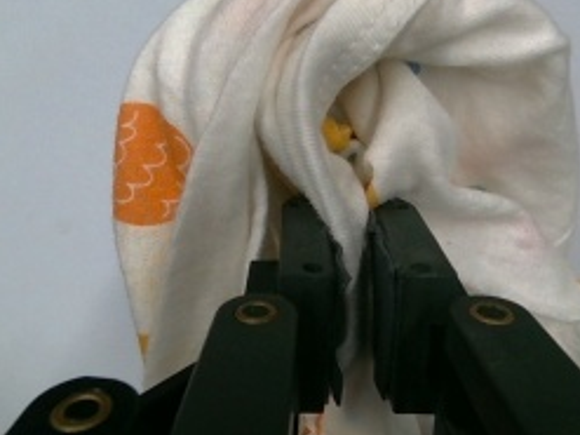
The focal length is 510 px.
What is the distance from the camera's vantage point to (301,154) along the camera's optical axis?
9.9 cm

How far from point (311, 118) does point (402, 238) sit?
29mm

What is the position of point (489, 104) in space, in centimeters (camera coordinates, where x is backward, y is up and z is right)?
(-12.8, 2.9, 5.1)

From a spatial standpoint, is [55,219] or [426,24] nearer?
[426,24]

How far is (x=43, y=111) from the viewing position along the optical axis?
0.914ft

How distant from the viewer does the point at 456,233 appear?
0.129 metres

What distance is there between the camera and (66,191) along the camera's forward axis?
0.851 feet

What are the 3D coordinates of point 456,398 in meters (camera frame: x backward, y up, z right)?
(-0.074, -0.027, 0.025)

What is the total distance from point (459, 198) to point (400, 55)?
1.45 inches

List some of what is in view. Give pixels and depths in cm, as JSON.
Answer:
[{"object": "cloth", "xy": [362, 97], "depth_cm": 12.1}]

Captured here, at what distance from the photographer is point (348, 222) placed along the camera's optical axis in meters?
0.101

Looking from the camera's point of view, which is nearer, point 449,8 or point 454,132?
point 449,8

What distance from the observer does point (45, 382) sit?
22.7cm

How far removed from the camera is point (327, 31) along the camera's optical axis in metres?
0.099

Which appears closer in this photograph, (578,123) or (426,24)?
(426,24)

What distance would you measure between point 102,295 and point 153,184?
131 millimetres

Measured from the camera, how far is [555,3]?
0.261 metres
